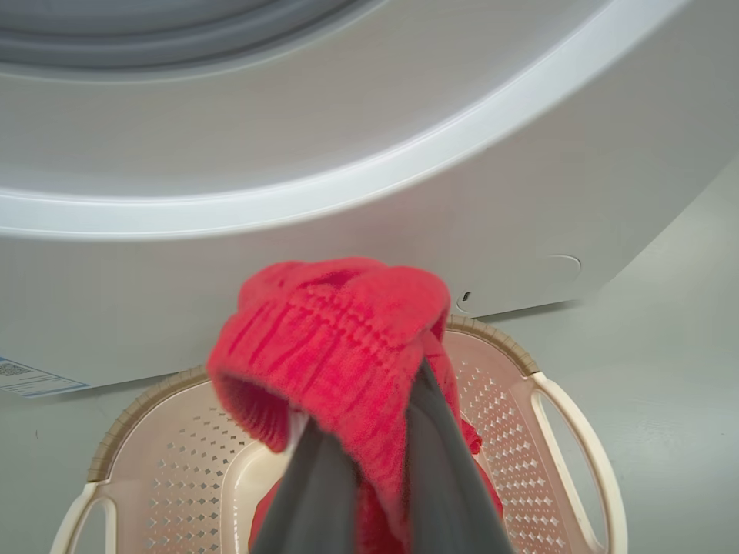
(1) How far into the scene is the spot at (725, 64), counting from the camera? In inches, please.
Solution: 5.5 inches
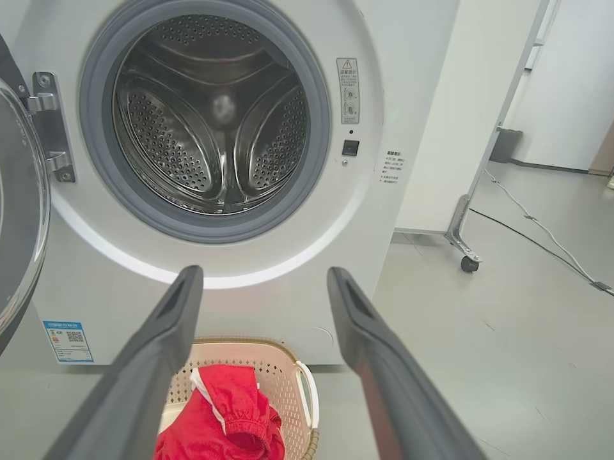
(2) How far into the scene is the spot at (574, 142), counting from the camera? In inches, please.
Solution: 114.8 inches
